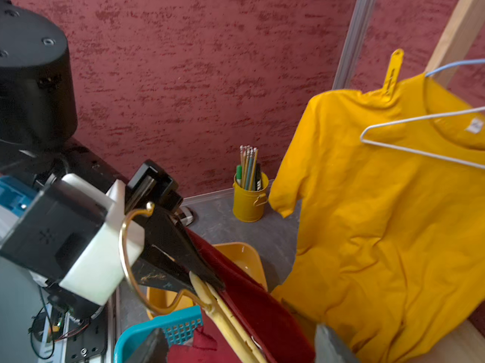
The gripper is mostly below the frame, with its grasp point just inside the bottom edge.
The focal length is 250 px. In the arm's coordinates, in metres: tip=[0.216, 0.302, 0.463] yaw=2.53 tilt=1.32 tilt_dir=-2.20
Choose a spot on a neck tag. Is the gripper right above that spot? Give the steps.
Neck tag: pixel (475, 125)
Spot straight below the gripper: below the image
Error right in the image ~ 0.310 m
Error up in the image ~ 0.271 m
Image right, in the arm's axes = (cos(yaw), sin(yaw)) = (cos(2.53), sin(2.53)) = (-0.819, 0.574)
Image up, in the arm's axes = (-sin(yaw), cos(yaw)) = (-0.574, -0.819)
Move = error right * image right + error up * image up = 0.310 * (-0.819, 0.574) + 0.271 * (-0.574, -0.819) = (-0.409, -0.044) m
New position = tip + move = (0.216, 0.302) + (-0.409, -0.044) = (-0.193, 0.258) m
Length of the move = sqrt((-0.409)**2 + (-0.044)**2) = 0.411 m
Lined up (within 0.02 m)? 0.411 >= 0.02, so no
